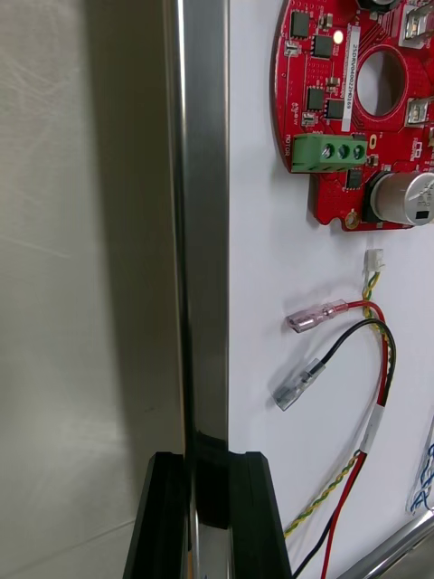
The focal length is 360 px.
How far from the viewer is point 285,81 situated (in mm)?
108

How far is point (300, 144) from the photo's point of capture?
11.4 centimetres

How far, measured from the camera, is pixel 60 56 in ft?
0.253

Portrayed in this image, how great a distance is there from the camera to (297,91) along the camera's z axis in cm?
11.1

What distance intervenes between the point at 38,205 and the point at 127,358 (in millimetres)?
49

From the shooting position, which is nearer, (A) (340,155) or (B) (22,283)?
(B) (22,283)

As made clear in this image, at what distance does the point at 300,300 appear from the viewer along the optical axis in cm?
13.6

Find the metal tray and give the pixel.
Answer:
(201, 226)

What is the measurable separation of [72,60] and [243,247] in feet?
0.230

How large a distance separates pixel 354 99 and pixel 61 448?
0.476ft

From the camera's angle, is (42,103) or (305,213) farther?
(305,213)

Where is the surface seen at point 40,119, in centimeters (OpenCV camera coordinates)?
(-3.8, -3.8, 7.9)

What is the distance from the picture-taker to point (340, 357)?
0.506ft

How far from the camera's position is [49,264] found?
0.088m

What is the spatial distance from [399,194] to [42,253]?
0.362 ft

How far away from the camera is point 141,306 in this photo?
103mm

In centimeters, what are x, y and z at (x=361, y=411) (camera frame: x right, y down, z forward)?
(7.5, 6.0, 17.5)

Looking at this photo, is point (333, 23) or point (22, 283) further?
point (333, 23)
